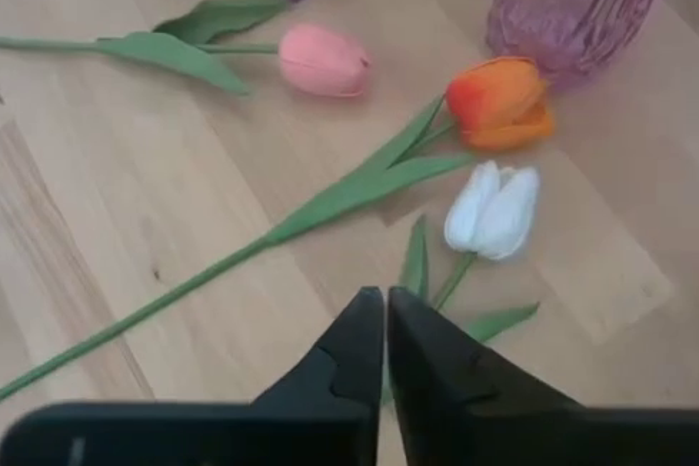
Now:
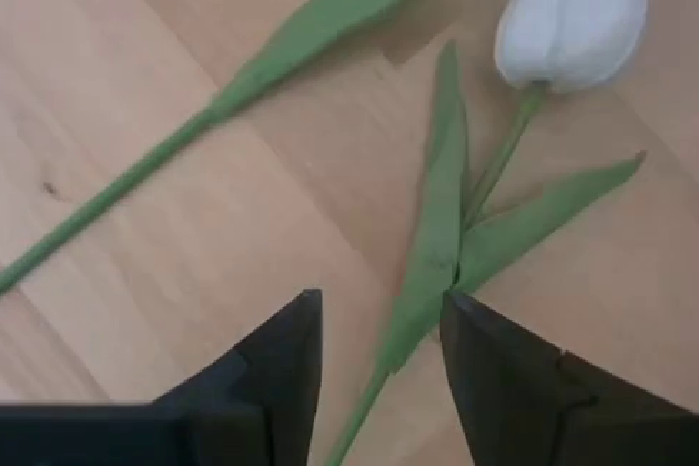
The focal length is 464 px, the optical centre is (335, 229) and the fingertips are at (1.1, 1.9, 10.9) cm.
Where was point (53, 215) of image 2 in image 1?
[155, 291]
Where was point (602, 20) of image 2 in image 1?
[502, 224]
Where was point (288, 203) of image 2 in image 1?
[306, 304]
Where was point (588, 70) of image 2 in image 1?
[496, 250]
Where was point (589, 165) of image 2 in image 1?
[506, 304]
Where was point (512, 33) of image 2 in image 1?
[453, 221]
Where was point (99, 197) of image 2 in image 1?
[185, 284]
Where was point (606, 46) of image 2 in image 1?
[506, 238]
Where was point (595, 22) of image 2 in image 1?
[498, 224]
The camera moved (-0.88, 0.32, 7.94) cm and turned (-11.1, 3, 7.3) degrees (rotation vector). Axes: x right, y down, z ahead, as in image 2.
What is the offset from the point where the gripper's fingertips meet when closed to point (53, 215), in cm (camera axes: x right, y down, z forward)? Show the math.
Same point in image 1: (155, 291)
Lens distortion: small
With the camera's turn undone = (155, 291) rotated by (11.1, -3, -7.3) degrees = (133, 225)
Parallax in x = 133 - 53 = 80 px
Pixels from centre = 133 - 335 = -202 px
Depth = (focal length × move right - pixels from centre × move ahead) / parallax = (464 × (-0.88) - (-202) × 7.94) / 80 = (-408.32 - (-1603.88)) / 80 = 1195.56 / 80 = 14.9 cm
Right of the camera = (x - centre x) × depth / focal length = (53 - 335) × 14.9 / 464 = -9.1 cm
Down from the camera = (y - centre y) × depth / focal length = (215 - 229) × 14.9 / 464 = -0.4 cm
Offset = (right, down, depth) - fingertips = (-9.1, -0.4, 14.9) - (1.1, 1.9, 10.9) = (-10.2, -2.3, 4.0) cm
Is that point where the fingertips would close? no
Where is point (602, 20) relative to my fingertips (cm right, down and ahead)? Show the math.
Same point in image 1: (502, 224)
Lens distortion: small
With the camera's turn undone = (502, 224) rotated by (11.1, -3, -7.3) degrees = (471, 114)
Parallax in x = 471 - 602 = -131 px
Pixels from centre = 471 - 335 = 136 px
Depth = (focal length × move right - pixels from centre × move ahead) / parallax = (464 × (-0.88) - 136 × 7.94) / (-131) = (-408.32 - 1079.84) / (-131) = -1488.16 / (-131) = 11.4 cm
Right of the camera ≈ 6.7 cm
Down from the camera ≈ -5.2 cm
Offset = (right, down, depth) - fingertips = (6.7, -5.2, 11.4) - (1.1, 1.9, 10.9) = (5.6, -7.1, 0.5) cm
Is that point where the fingertips would close? no
